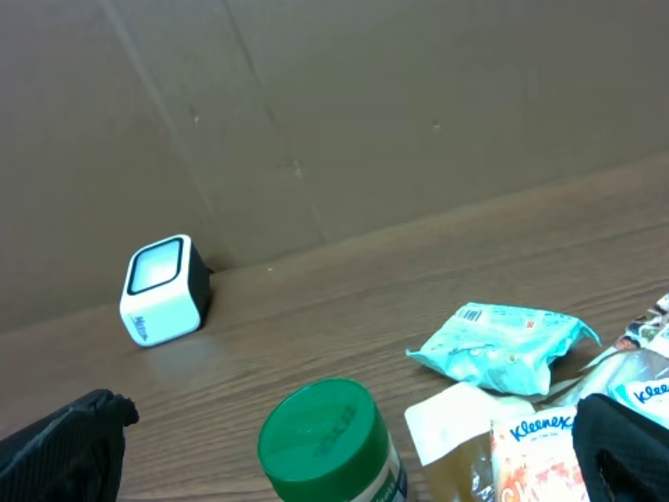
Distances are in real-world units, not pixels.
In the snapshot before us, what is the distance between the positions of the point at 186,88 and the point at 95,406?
0.57 meters

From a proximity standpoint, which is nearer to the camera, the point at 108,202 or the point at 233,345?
the point at 233,345

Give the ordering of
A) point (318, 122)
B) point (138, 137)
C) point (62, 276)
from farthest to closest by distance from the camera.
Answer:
point (62, 276) > point (138, 137) > point (318, 122)

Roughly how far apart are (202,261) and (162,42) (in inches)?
11.14

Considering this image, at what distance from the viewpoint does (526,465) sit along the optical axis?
202 millimetres

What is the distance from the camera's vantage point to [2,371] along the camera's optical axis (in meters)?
0.68

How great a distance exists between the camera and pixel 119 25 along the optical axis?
56.0 centimetres

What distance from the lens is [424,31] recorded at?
511 mm

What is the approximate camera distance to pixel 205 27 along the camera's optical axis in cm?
54.6

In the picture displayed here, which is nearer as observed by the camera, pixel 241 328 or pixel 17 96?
pixel 241 328

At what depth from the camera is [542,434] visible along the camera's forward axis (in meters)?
0.21

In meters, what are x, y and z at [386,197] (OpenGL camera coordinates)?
(0.072, 0.073, -0.613)

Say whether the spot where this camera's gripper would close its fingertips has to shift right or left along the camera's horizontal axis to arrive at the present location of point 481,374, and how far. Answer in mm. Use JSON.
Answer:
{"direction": "right", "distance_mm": 98}

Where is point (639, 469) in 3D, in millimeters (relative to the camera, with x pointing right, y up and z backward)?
(51, -37, -72)

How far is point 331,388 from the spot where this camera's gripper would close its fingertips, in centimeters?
16.4

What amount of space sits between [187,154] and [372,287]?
1.067ft

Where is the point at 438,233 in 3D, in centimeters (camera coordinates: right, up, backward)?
(13.0, 2.2, -55.5)

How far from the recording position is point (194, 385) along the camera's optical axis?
0.46m

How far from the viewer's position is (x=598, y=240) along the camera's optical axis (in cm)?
42.1

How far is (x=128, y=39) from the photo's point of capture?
0.57 meters

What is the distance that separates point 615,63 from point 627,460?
1.835ft

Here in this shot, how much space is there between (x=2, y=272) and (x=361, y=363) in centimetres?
70.3

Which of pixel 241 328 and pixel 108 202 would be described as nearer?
pixel 241 328

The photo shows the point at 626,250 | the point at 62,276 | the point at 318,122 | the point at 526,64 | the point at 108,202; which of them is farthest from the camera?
the point at 62,276

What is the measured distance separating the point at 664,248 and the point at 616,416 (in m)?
0.38

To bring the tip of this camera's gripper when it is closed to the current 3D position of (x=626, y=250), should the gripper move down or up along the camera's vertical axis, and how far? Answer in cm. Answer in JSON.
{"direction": "up", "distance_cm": 3.5}

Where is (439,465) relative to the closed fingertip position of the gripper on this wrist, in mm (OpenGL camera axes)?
(55, -88, -161)
